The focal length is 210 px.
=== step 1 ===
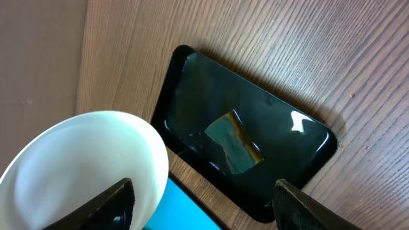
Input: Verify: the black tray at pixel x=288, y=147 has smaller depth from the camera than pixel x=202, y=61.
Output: yes
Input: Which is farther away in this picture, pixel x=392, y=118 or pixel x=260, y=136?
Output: pixel x=260, y=136
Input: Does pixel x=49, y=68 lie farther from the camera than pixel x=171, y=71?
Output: yes
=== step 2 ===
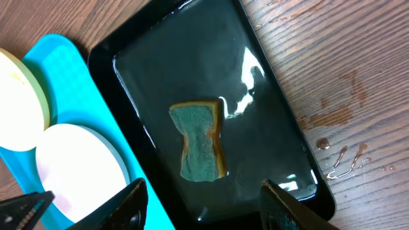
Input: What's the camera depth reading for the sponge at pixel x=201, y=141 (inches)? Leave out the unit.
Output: 9.3
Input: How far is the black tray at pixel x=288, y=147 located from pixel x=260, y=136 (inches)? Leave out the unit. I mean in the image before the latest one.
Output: 1.7
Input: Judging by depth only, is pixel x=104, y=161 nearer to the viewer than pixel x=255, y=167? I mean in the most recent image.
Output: no
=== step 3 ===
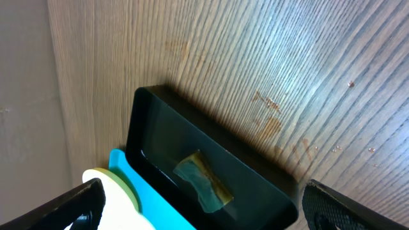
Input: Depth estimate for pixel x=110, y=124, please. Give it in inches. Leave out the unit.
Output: 18.6
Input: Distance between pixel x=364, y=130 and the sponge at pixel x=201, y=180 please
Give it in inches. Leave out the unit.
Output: 8.6
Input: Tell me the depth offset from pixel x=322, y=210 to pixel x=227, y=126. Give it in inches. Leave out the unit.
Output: 8.3
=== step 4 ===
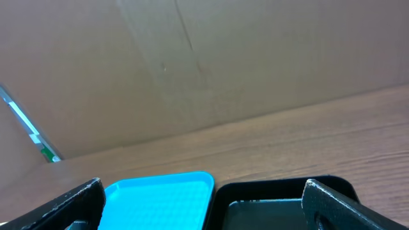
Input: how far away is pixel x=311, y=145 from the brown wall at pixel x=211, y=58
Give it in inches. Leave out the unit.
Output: 13.3
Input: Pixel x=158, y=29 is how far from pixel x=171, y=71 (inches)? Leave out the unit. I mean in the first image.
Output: 3.9
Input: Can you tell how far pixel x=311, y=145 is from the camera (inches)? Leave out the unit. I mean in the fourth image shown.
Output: 16.6
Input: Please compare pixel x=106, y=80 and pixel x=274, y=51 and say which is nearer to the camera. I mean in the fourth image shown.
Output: pixel x=274, y=51
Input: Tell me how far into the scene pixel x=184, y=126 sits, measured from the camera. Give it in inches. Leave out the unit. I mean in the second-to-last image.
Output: 13.1
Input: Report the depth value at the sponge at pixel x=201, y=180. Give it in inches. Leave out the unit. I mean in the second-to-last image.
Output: 12.6
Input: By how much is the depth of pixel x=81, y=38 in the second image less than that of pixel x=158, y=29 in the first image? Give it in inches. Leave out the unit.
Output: 4.0
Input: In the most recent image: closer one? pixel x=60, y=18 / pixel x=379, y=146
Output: pixel x=379, y=146
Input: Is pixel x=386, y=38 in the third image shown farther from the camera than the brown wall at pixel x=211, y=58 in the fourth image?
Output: no
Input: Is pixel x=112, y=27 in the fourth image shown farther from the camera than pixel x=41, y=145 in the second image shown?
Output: yes
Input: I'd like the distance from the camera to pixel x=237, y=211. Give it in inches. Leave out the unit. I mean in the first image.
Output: 15.4
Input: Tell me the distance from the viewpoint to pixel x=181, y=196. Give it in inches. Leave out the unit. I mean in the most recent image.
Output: 16.3
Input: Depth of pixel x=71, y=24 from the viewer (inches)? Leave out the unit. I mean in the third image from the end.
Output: 11.5
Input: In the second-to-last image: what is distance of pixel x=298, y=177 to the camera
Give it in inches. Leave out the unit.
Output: 10.1
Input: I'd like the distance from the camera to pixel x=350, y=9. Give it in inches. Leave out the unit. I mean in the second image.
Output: 7.3
